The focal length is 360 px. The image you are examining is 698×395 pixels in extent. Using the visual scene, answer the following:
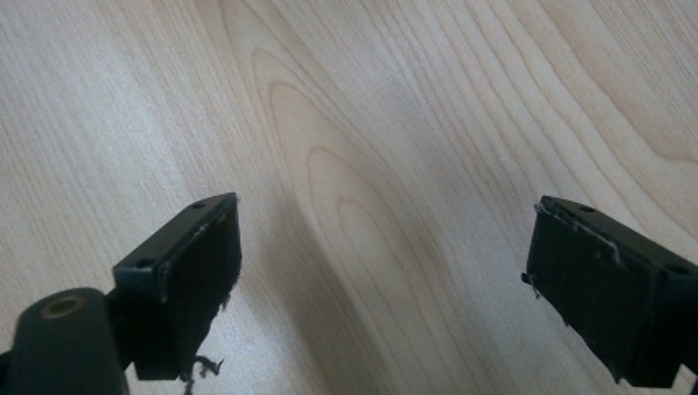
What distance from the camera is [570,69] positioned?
0.473 feet

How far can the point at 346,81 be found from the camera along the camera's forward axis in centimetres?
13.9

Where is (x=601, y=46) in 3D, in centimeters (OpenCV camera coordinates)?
(10.4, -6.2, 14.6)

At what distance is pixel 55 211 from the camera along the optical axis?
12.7 centimetres

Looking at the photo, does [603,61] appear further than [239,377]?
Yes

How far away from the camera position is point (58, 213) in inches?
4.99

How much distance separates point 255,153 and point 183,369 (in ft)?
0.270

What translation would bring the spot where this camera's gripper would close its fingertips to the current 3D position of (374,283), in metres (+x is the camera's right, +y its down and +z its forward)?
(0.001, 0.025, 0.017)

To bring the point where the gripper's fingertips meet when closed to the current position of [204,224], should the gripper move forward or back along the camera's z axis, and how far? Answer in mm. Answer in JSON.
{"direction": "back", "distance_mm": 36}

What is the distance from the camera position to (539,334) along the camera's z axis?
130mm

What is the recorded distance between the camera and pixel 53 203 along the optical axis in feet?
0.417

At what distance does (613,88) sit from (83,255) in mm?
212

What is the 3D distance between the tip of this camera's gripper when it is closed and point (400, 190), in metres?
0.026

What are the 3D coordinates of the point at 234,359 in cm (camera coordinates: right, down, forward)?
(-3.9, 5.6, 12.3)

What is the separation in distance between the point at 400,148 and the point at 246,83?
0.211ft

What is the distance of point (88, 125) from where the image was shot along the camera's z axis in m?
0.132

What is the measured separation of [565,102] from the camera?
0.142 m

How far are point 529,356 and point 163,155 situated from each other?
0.152m

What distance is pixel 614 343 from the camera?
0.226 feet

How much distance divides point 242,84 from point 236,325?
0.089m

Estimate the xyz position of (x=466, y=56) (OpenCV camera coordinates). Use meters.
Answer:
(0.047, -0.056, 0.143)

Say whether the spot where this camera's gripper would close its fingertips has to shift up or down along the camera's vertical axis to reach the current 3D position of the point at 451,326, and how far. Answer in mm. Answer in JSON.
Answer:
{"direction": "down", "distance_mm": 40}

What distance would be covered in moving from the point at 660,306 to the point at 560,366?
0.273 feet
